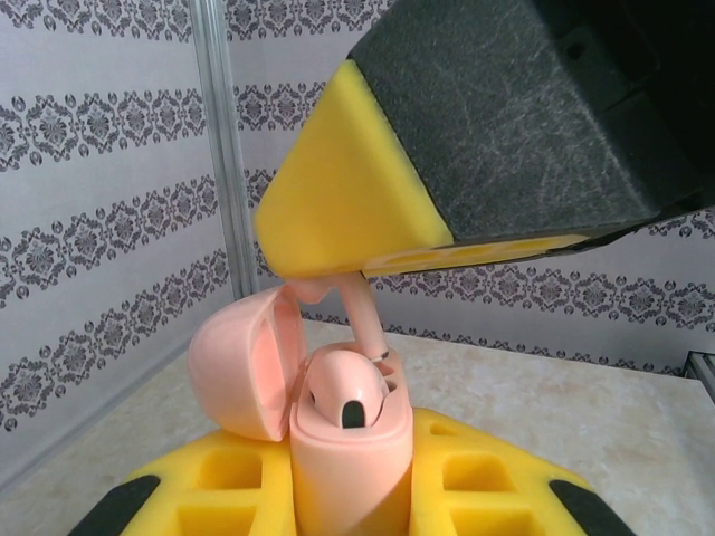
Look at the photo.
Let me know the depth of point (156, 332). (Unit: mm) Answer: 664 millimetres.
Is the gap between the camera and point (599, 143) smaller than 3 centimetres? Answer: No.
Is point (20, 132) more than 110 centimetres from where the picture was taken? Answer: No.
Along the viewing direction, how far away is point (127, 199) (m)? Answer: 0.592 metres.
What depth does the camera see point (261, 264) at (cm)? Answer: 82.8 centimetres.
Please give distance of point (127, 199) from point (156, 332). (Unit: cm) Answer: 20.3 centimetres.
